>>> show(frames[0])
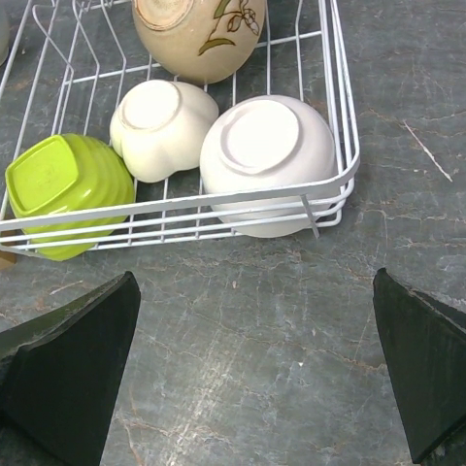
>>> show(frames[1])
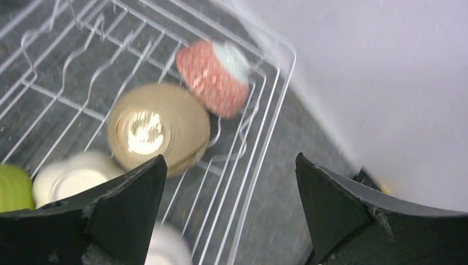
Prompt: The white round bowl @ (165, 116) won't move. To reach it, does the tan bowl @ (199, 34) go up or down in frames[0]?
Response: down

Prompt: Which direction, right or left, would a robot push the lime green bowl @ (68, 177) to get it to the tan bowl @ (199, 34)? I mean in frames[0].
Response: right

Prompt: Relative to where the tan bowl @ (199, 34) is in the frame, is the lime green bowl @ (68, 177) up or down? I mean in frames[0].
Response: down

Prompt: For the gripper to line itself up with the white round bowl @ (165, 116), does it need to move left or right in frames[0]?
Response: left

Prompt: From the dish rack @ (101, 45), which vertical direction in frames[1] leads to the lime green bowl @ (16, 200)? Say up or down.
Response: down

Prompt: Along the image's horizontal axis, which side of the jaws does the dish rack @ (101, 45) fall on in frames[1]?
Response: left

